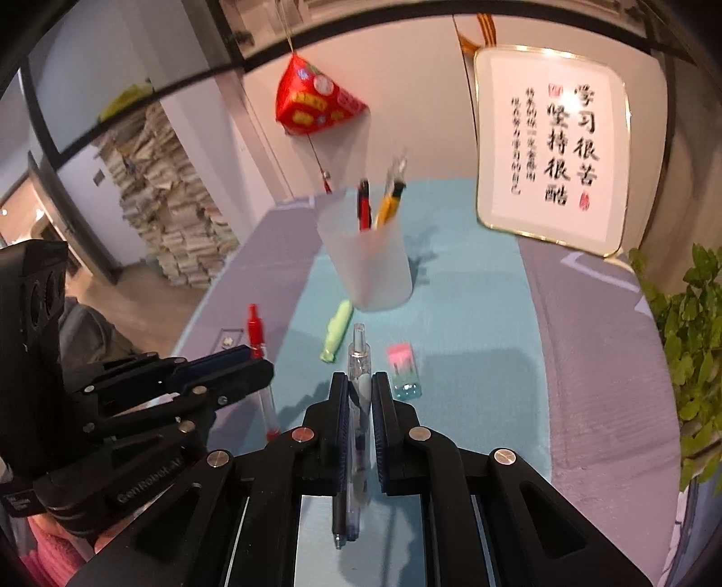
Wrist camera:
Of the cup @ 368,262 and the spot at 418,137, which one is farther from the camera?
the spot at 418,137
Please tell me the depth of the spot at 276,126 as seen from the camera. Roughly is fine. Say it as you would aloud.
five hundred eighty-three millimetres
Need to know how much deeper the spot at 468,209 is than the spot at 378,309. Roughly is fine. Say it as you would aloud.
seventy-two millimetres
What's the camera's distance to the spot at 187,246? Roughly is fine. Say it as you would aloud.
one thousand one hundred fifty-three millimetres
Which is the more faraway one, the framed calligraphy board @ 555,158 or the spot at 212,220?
the spot at 212,220
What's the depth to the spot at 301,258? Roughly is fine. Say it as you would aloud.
three hundred seventy-one millimetres
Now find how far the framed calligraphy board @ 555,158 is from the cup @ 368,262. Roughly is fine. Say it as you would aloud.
two hundred forty-eight millimetres
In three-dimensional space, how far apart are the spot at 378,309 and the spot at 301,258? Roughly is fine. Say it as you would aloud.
one hundred fifty-five millimetres
